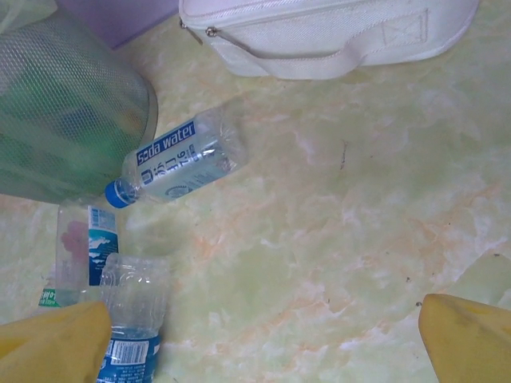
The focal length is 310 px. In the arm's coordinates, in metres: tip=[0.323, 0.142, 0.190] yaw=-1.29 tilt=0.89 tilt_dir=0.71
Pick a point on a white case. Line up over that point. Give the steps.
White case: pixel (284, 39)
Going straight down, the gripper lands at: (366, 306)
Error right in the picture: about -0.028 m
Error up in the picture: about 0.220 m
Picture right, in the arm's axes = (cos(yaw), sin(yaw)) = (cos(-1.29), sin(-1.29)) = (0.277, -0.961)
Picture up, in the arm's axes = (-sin(yaw), cos(yaw)) = (0.961, 0.277)
Move = error right * picture right + error up * picture up = -0.028 * (0.277, -0.961) + 0.220 * (0.961, 0.277) = (0.204, 0.088) m
Goal = tip + move = (0.323, 0.142) + (0.204, 0.088) = (0.527, 0.230) m
Length of the move = sqrt(0.204^2 + 0.088^2) = 0.222 m
Lined up to begin with (within 0.02 m)? 0.222 >= 0.02, so no
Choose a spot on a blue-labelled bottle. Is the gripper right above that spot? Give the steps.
Blue-labelled bottle: pixel (197, 153)
Going straight down, the gripper lands at: (366, 306)
Error right in the picture: about -0.121 m
Error up in the picture: about 0.135 m
Picture right, in the arm's axes = (cos(yaw), sin(yaw)) = (cos(-1.29), sin(-1.29)) = (0.277, -0.961)
Picture up, in the arm's axes = (-sin(yaw), cos(yaw)) = (0.961, 0.277)
Move = error right * picture right + error up * picture up = -0.121 * (0.277, -0.961) + 0.135 * (0.961, 0.277) = (0.096, 0.154) m
Goal = tip + move = (0.323, 0.142) + (0.096, 0.154) = (0.419, 0.296) m
Length of the move = sqrt(0.096^2 + 0.154^2) = 0.181 m
Lined up (within 0.02 m)? 0.181 >= 0.02, so no
